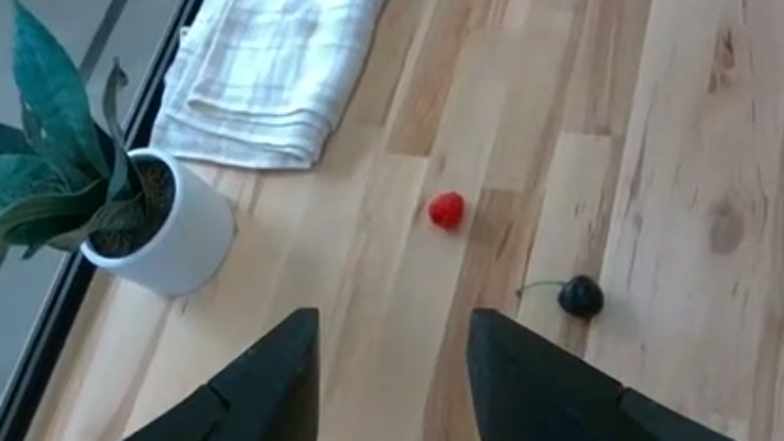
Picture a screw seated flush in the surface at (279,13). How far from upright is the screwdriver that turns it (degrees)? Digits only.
4
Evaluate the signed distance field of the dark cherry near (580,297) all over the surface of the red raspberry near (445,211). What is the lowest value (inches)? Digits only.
3.4
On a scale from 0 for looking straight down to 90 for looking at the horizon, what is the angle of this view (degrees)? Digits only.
29
